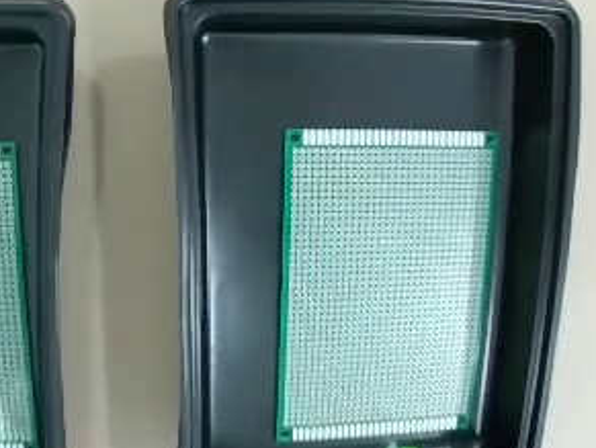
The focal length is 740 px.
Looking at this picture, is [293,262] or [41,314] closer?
[41,314]

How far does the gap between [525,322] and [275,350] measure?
94 millimetres

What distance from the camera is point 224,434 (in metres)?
0.273

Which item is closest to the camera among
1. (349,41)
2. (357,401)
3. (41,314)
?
(41,314)

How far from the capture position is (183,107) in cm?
21.6

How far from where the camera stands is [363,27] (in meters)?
0.242

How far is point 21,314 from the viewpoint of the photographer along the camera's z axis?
0.245 m

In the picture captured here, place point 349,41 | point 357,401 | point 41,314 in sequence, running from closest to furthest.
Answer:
point 41,314
point 349,41
point 357,401

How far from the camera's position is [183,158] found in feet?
0.727

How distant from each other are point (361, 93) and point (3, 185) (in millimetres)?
127

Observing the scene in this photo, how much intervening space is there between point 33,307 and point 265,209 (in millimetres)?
90

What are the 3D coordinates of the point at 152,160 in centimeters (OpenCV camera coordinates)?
(-4.9, -2.2, 24.5)

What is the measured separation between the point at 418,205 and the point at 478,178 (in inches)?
1.00

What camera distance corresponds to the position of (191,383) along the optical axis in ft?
0.778

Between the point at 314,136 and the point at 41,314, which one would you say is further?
the point at 314,136

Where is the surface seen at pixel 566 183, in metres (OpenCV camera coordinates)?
(0.094, -0.014, 0.246)

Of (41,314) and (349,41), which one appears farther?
(349,41)

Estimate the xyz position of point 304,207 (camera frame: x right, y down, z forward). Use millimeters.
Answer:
(2, -6, 260)

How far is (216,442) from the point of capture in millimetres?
273

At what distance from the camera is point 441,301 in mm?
279

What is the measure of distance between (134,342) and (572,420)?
7.66 inches

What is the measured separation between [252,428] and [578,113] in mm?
166

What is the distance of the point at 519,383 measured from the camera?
0.271m
